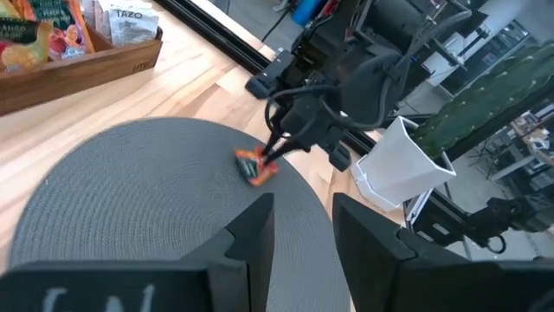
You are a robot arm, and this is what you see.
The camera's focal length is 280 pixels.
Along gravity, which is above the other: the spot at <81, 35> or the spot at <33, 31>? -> the spot at <33, 31>
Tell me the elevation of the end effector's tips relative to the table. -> 21.1 cm
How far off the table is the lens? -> 28.4 cm
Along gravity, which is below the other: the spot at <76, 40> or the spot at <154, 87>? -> the spot at <154, 87>
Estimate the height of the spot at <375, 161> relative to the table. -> 5.1 cm
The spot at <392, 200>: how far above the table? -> 2.3 cm
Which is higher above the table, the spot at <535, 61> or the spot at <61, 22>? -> the spot at <535, 61>
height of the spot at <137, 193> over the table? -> 0.0 cm
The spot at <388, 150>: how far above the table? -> 8.7 cm
